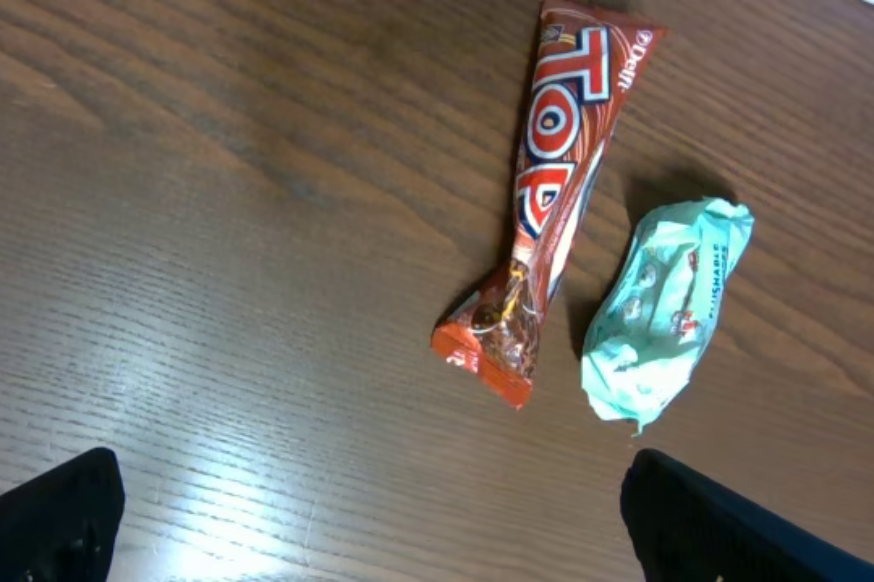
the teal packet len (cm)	11.3
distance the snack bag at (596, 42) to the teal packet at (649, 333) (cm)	13.0
